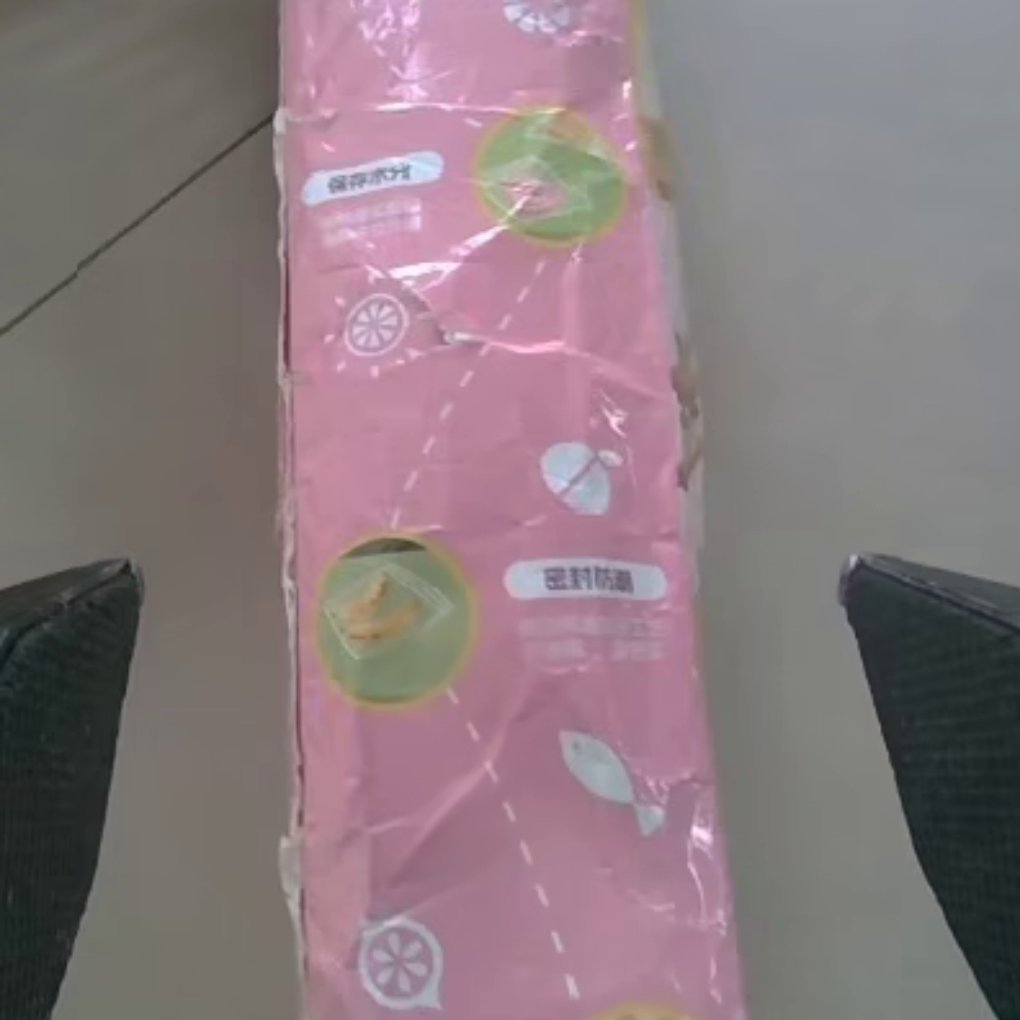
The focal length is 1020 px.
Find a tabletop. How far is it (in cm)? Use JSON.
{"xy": [974, 261], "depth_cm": 19.9}
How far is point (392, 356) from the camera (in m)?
0.141
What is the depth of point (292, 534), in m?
0.142
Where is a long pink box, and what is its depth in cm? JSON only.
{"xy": [495, 573], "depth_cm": 12.9}
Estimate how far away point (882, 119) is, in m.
0.208
